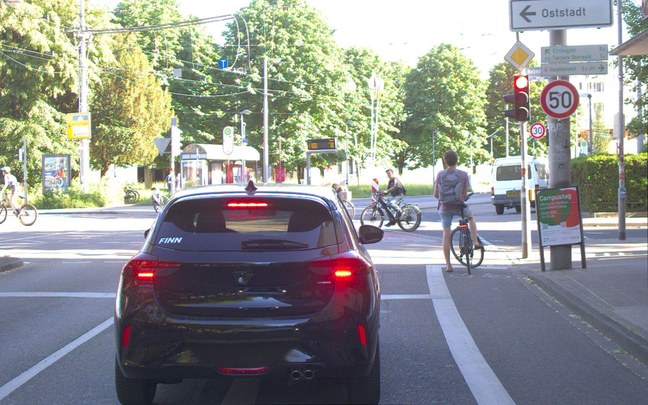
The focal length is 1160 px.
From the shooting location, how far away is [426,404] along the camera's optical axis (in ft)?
25.5

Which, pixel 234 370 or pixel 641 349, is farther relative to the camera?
pixel 641 349

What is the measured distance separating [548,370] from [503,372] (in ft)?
1.25

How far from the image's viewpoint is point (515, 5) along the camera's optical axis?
17.4 m

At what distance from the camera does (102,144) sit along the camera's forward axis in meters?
64.7

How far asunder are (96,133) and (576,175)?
25.9m

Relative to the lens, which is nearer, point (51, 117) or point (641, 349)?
point (641, 349)

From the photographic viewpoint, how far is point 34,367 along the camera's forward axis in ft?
30.0

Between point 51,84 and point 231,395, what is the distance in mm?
53228

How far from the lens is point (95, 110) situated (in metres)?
55.2

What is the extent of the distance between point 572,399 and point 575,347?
2.46 meters

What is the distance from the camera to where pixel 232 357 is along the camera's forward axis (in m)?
6.88

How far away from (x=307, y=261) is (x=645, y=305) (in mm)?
6345

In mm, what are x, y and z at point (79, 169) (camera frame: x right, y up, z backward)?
(-11784, 1374, -56272)

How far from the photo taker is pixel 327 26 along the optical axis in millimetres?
75704

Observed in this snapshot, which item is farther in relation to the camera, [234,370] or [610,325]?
[610,325]

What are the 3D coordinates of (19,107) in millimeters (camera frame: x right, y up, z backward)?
(-16135, 4834, -61597)

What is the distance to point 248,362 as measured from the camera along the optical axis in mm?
6879

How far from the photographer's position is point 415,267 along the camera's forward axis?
18726 millimetres

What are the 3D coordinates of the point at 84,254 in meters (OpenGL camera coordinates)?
(-4.41, -1.04, -21.50)

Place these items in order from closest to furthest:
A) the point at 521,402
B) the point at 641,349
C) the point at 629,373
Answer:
the point at 521,402, the point at 629,373, the point at 641,349

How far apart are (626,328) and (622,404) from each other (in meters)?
3.02

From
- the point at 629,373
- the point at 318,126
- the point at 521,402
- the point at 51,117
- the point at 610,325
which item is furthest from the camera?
the point at 318,126
